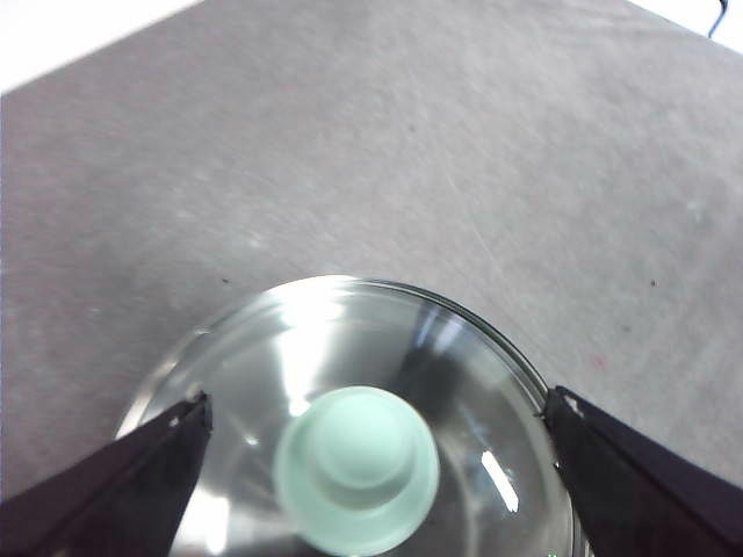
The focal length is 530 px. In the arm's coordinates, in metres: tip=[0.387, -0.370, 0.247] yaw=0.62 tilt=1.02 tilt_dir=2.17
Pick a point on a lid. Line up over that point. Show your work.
Lid: pixel (308, 339)
Going straight down, the gripper lands at: (381, 443)
Gap right in the image ≈ -0.027 m
Gap up in the image ≈ 0.055 m
Image right, in the arm's axes = (cos(yaw), sin(yaw)) = (cos(0.62), sin(0.62)) = (0.814, 0.581)
Image up, in the arm's axes = (-sin(yaw), cos(yaw)) = (-0.581, 0.814)
Move = gap right * image right + gap up * image up = -0.027 * (0.814, 0.581) + 0.055 * (-0.581, 0.814) = (-0.054, 0.029) m
New position = tip + move = (0.387, -0.370) + (-0.054, 0.029) = (0.333, -0.341) m
Distance to move = sqrt((-0.054)^2 + 0.029^2) = 0.061 m
Lined up already (within 0.02 m)? 0.061 >= 0.02, so no
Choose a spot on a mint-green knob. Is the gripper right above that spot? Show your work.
Mint-green knob: pixel (356, 458)
Going straight down, the gripper lands at: (381, 443)
Gap right in the image ≈ -0.007 m
Gap up in the image ≈ -0.004 m
Image right, in the arm's axes = (cos(yaw), sin(yaw)) = (cos(0.62), sin(0.62)) = (0.814, 0.581)
Image up, in the arm's axes = (-sin(yaw), cos(yaw)) = (-0.581, 0.814)
Move = gap right * image right + gap up * image up = -0.007 * (0.814, 0.581) + (-0.004) * (-0.581, 0.814) = (-0.003, -0.007) m
New position = tip + move = (0.387, -0.370) + (-0.003, -0.007) = (0.384, -0.377) m
Distance to move = sqrt((-0.003)^2 + (-0.007)^2) = 0.008 m
Lined up (within 0.02 m)? 0.008 < 0.02, so yes
